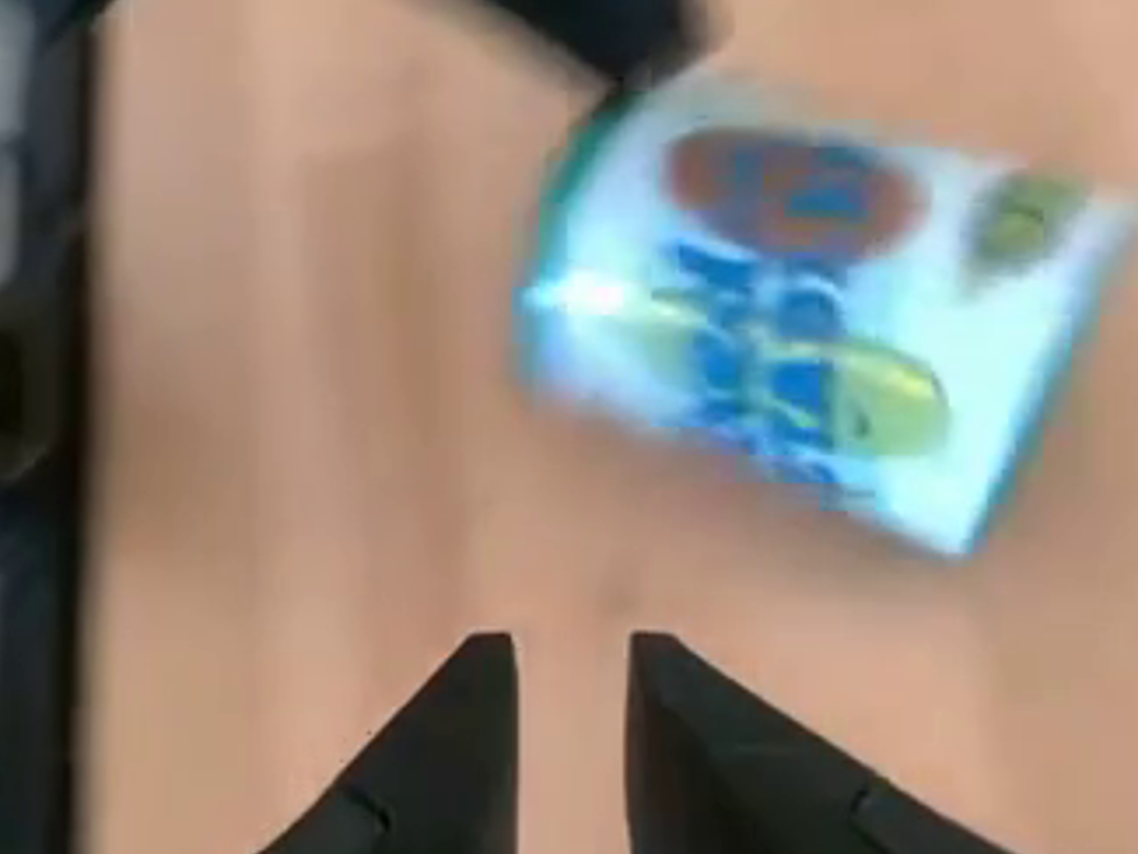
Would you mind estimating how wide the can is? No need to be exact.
53 millimeters
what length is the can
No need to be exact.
83 millimeters
